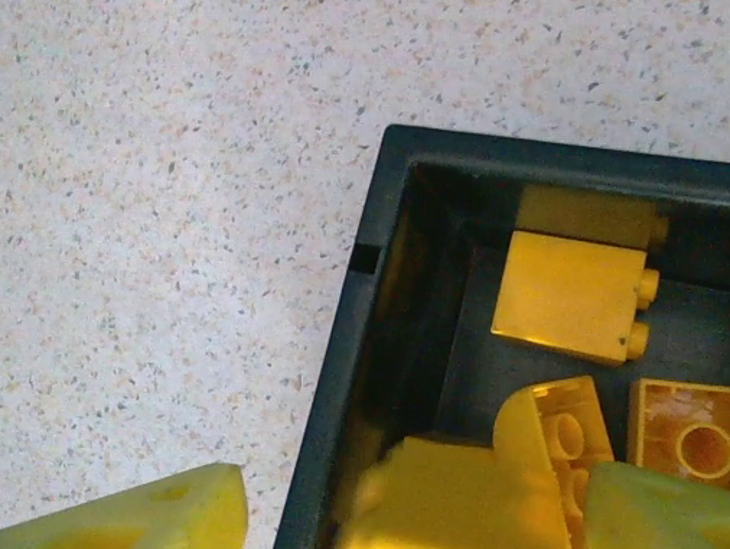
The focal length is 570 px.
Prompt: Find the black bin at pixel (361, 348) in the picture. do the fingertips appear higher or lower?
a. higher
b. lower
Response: b

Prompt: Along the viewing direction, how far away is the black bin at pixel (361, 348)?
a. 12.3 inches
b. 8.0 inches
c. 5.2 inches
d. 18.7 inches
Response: c

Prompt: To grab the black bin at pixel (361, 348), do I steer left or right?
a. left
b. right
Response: a

